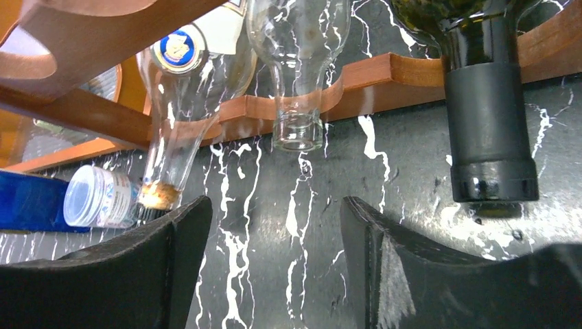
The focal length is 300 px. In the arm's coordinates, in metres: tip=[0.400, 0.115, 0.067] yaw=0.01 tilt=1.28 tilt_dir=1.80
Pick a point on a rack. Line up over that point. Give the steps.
Rack: pixel (390, 81)
Spot straight below the gripper: (327, 217)
Error right in the image ≈ 0.060 m
Error up in the image ≈ 0.056 m
Image right, in the arm's axes = (cos(yaw), sin(yaw)) = (cos(0.01), sin(0.01)) = (1.000, 0.010)
Image up, in the arm's axes = (-sin(yaw), cos(yaw)) = (-0.010, 1.000)
Move = error right × image right + error up × image up = 0.060 × (1.000, 0.010) + 0.056 × (-0.010, 1.000) = (0.059, 0.057) m
Target = tip + move = (0.400, 0.115) + (0.059, 0.057) = (0.459, 0.172) m
Distance to move = √(0.059² + 0.057²) = 0.082 m
Already lined up (within 0.02 m)? 0.082 ≥ 0.02, so no
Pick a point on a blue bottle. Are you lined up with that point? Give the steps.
Blue bottle: pixel (31, 192)
Spot straight below the gripper: (327, 217)
Error right in the image ≈ -0.330 m
Error up in the image ≈ 0.052 m
Image right, in the arm's axes = (cos(yaw), sin(yaw)) = (cos(0.01), sin(0.01)) = (1.000, 0.010)
Image up, in the arm's axes = (-sin(yaw), cos(yaw)) = (-0.010, 1.000)
Move = error right × image right + error up × image up = -0.330 × (1.000, 0.010) + 0.052 × (-0.010, 1.000) = (-0.331, 0.049) m
Target = tip + move = (0.400, 0.115) + (-0.331, 0.049) = (0.069, 0.164) m
Distance to move = √((-0.331)² + 0.049²) = 0.335 m
Lined up (within 0.02 m)? 0.335 ≥ 0.02, so no
